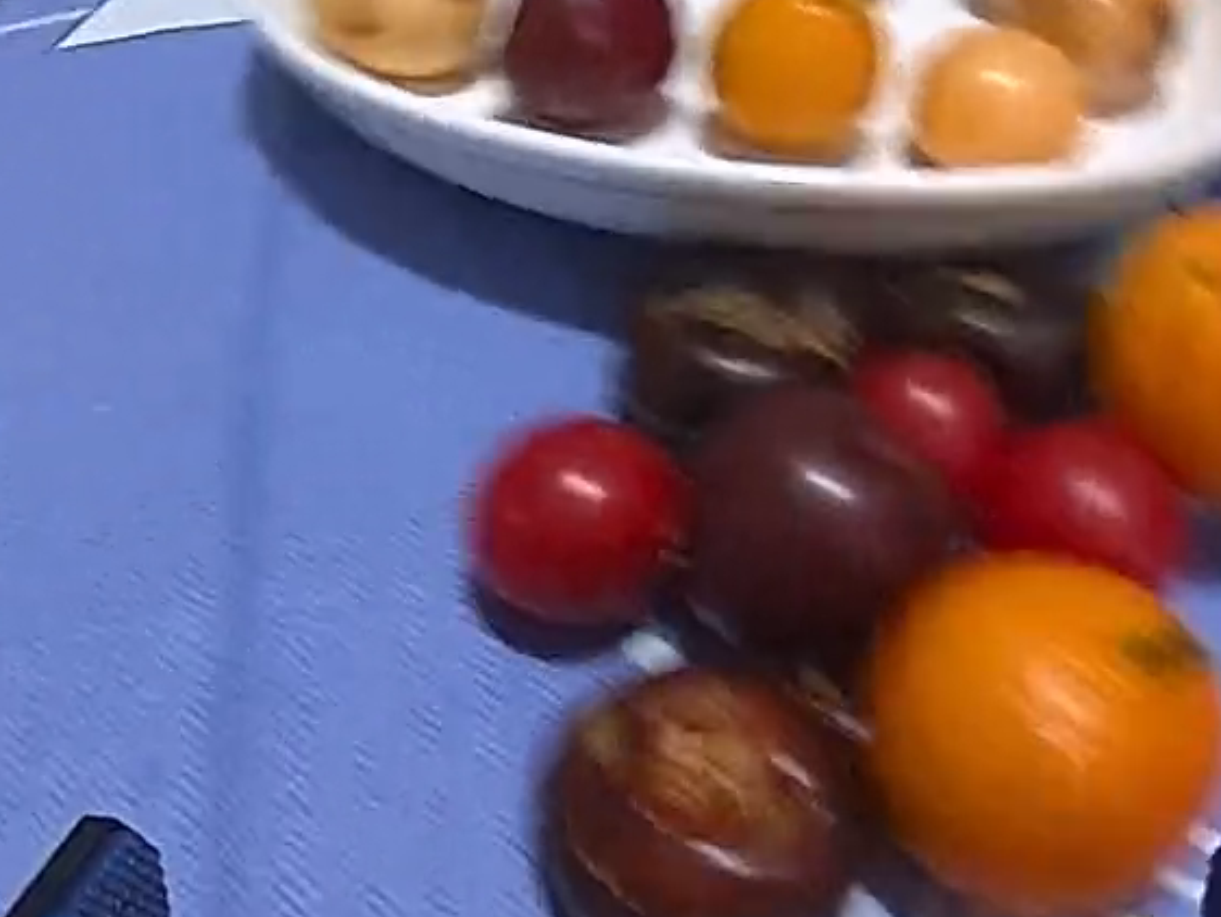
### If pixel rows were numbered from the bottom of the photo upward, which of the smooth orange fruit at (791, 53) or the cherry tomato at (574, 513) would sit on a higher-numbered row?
the smooth orange fruit

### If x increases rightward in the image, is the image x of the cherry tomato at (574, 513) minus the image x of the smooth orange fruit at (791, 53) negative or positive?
negative

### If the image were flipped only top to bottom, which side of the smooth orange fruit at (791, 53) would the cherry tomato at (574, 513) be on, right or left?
left

